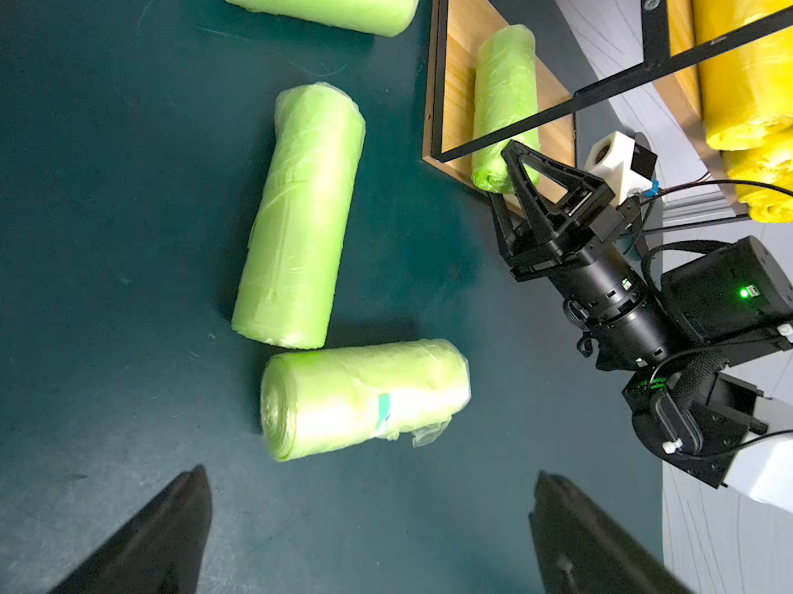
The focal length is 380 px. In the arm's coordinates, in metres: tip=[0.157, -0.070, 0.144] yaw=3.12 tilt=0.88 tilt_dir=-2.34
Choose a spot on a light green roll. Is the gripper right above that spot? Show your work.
Light green roll: pixel (342, 396)
Spot straight below the gripper: (204, 411)
Gap right in the picture ≈ 0.058 m
Gap up in the picture ≈ 0.006 m
Picture right, in the arm's axes = (cos(yaw), sin(yaw)) = (cos(3.12), sin(3.12)) = (-1.000, 0.022)
Picture up, in the arm's axes = (-sin(yaw), cos(yaw)) = (-0.022, -1.000)
Move = gap right × picture right + gap up × picture up = 0.058 × (-1.000, 0.022) + 0.006 × (-0.022, -1.000) = (-0.058, -0.005) m
Goal = tip + move = (0.157, -0.070) + (-0.058, -0.005) = (0.099, -0.075) m
Distance to move = √((-0.058)² + (-0.005)²) = 0.058 m
Lined up (within 0.02 m)? 0.058 ≥ 0.02, so no
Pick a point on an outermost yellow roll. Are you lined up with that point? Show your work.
Outermost yellow roll: pixel (756, 81)
Spot straight below the gripper: (204, 411)
Gap right in the picture ≈ 0.214 m
Gap up in the picture ≈ 0.162 m
Picture right, in the arm's axes = (cos(yaw), sin(yaw)) = (cos(3.12), sin(3.12)) = (-1.000, 0.022)
Picture up, in the arm's axes = (-sin(yaw), cos(yaw)) = (-0.022, -1.000)
Move = gap right × picture right + gap up × picture up = 0.214 × (-1.000, 0.022) + 0.162 × (-0.022, -1.000) = (-0.218, -0.157) m
Goal = tip + move = (0.157, -0.070) + (-0.218, -0.157) = (-0.061, -0.227) m
Distance to move = √((-0.218)² + (-0.157)²) = 0.269 m
Lined up (within 0.02 m)? 0.269 ≥ 0.02, so no
